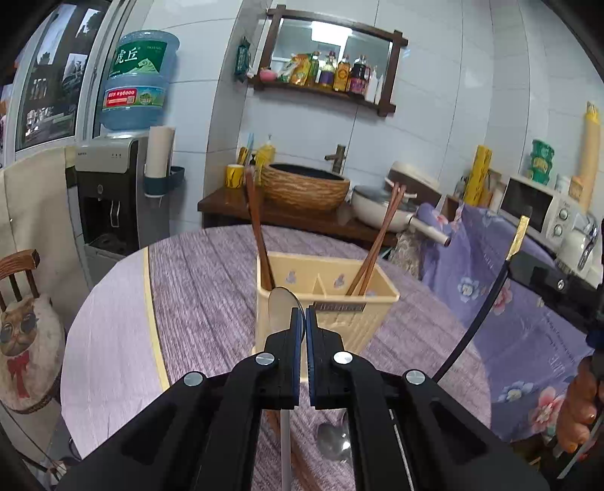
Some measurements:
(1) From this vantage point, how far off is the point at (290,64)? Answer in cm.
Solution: Roughly 85.3 centimetres from the viewpoint.
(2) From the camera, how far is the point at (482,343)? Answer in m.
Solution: Its depth is about 0.689 metres.
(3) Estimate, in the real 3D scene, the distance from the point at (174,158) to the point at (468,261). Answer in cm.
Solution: roughly 138.5 centimetres
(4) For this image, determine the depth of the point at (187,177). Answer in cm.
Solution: Looks like 81.1 centimetres.
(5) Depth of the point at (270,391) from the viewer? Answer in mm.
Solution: Its depth is about 66 millimetres.
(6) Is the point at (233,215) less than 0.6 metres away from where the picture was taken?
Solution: no
